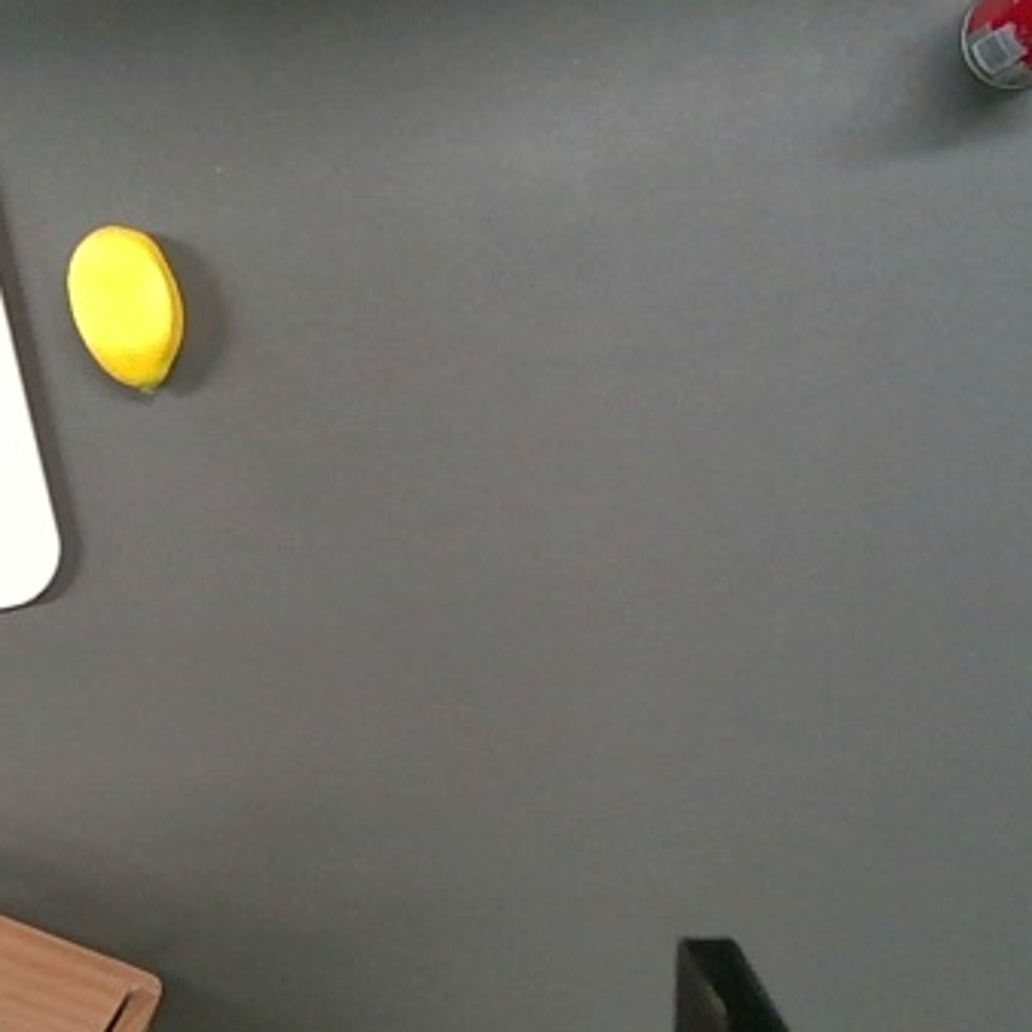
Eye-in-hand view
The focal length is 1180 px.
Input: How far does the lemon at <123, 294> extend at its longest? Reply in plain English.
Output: End to end, the lemon at <123, 294> spans about 87 mm.
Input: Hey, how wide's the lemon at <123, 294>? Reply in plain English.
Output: The real-world width of the lemon at <123, 294> is close to 55 mm.
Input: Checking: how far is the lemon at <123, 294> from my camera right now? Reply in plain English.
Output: Looking through the camera, the lemon at <123, 294> is about 612 mm away.
